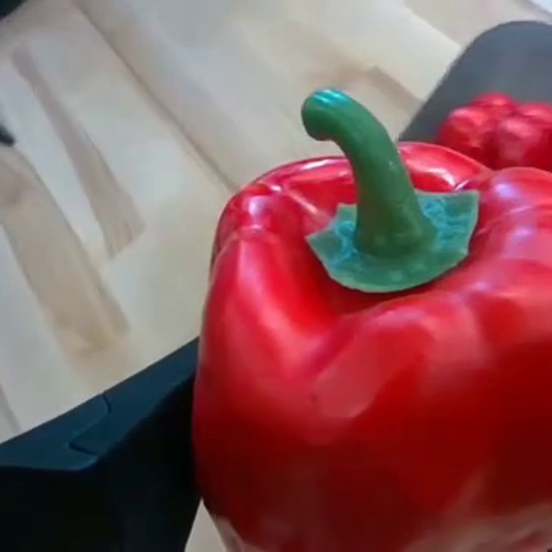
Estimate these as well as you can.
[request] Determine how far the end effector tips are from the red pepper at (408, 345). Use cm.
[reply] roughly 4.7 centimeters
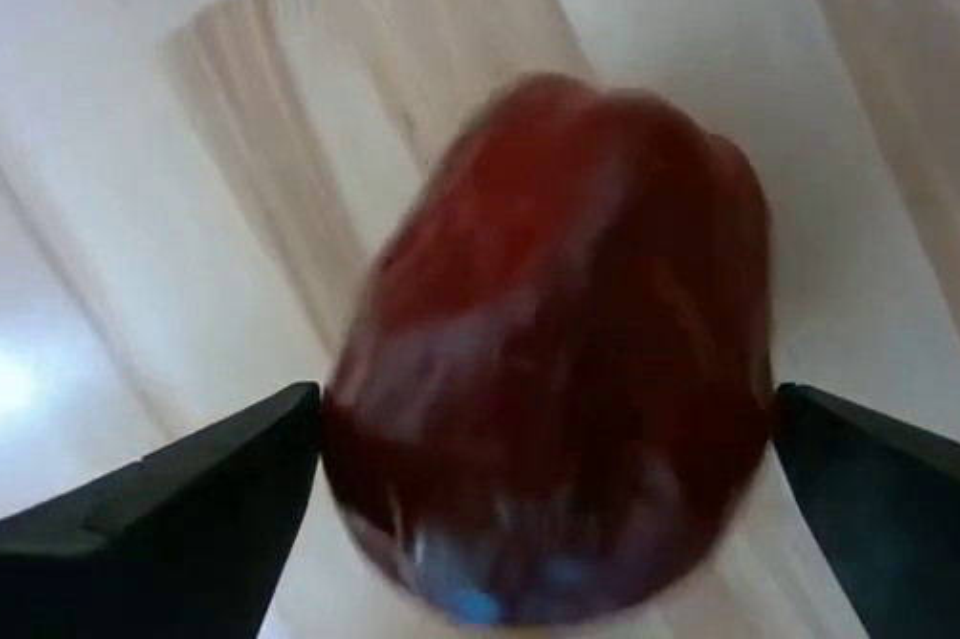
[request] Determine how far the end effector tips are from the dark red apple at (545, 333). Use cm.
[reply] roughly 3.3 centimeters
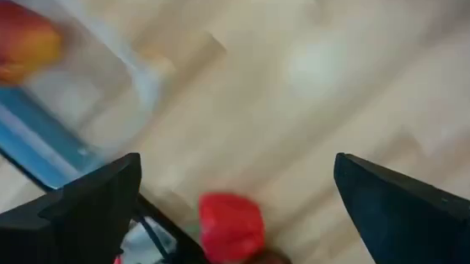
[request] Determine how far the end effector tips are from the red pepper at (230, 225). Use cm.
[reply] roughly 20.4 centimeters
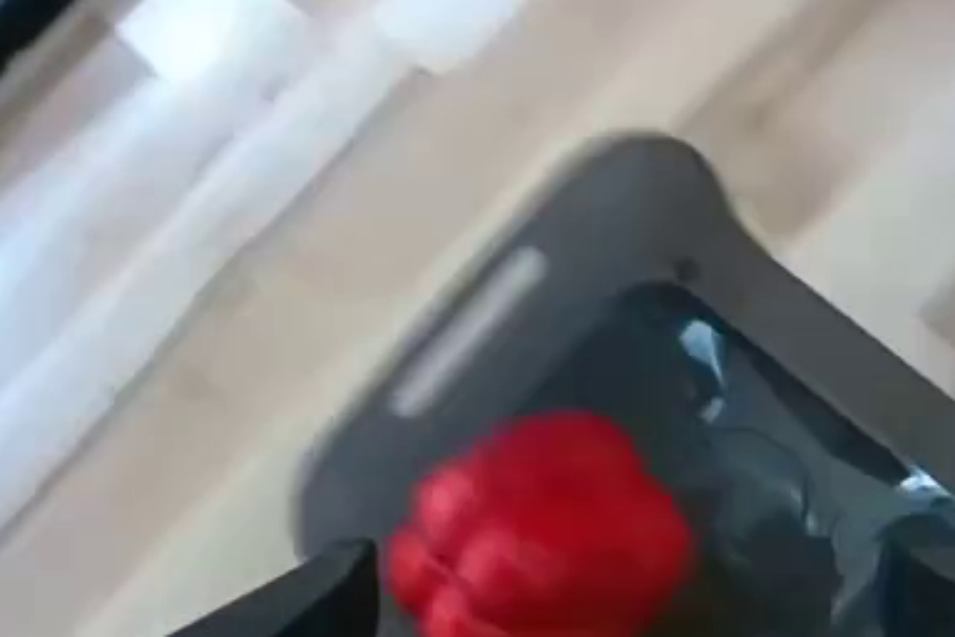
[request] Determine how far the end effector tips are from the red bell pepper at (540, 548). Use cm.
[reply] roughly 8.3 centimeters
